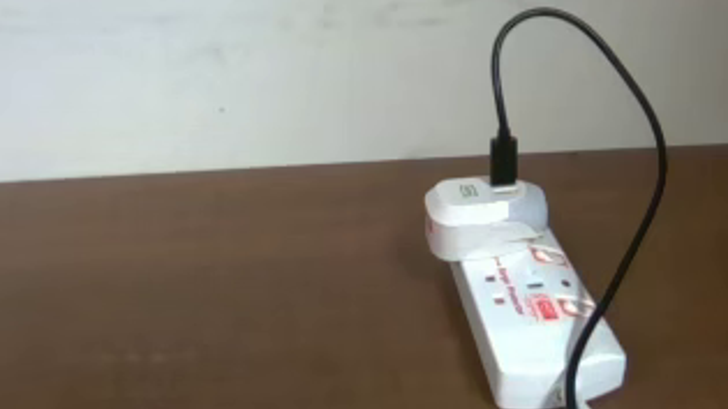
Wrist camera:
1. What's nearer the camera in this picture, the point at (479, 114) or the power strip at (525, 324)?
The power strip at (525, 324) is closer.
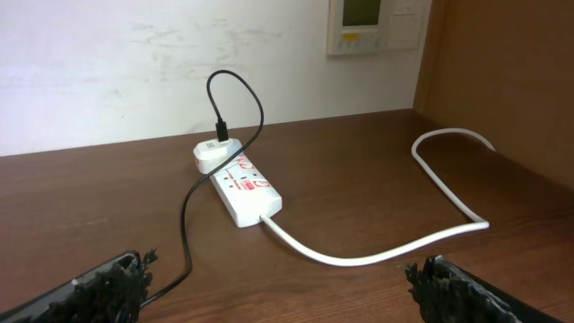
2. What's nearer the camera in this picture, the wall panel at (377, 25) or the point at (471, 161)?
The point at (471, 161) is closer.
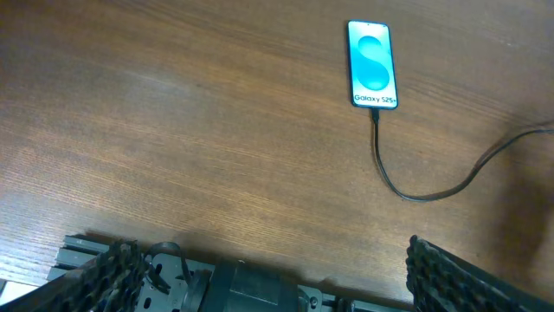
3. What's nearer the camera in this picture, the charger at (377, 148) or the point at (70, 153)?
The point at (70, 153) is closer.
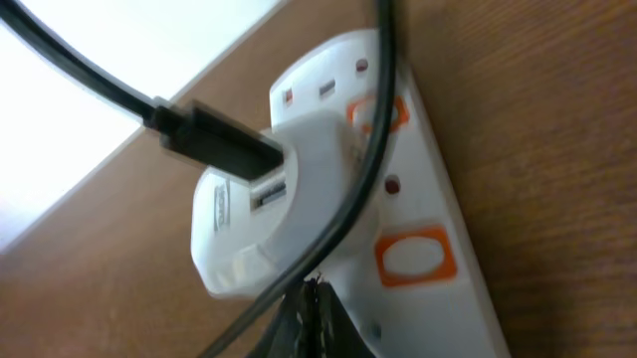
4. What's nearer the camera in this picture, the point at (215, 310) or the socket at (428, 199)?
The socket at (428, 199) is closer.
